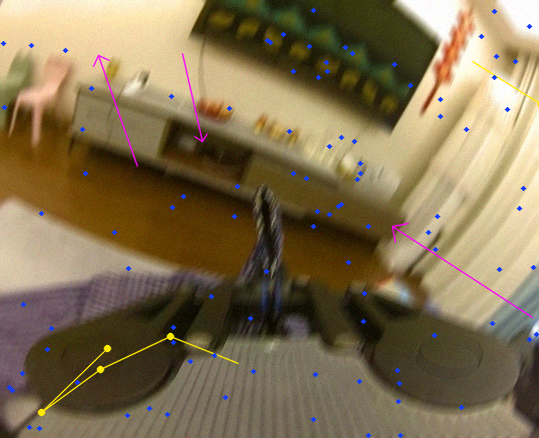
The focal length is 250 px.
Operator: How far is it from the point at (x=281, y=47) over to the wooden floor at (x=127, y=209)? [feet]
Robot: 4 ft
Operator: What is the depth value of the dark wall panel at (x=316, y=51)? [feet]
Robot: 4 ft
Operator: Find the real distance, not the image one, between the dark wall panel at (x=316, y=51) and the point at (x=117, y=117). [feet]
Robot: 4 ft
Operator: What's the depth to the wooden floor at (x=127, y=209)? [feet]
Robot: 4 ft
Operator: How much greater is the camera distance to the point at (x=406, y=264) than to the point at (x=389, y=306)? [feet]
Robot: 6 ft
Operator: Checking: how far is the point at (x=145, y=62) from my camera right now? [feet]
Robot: 4 ft
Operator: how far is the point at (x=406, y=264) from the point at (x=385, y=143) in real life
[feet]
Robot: 3 ft
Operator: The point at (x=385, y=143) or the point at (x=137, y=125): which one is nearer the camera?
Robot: the point at (x=137, y=125)
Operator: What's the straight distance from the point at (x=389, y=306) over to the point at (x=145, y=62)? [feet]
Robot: 6 ft
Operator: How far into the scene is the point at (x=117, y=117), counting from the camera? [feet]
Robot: 4 ft
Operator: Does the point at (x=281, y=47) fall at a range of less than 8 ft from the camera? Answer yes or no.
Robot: yes
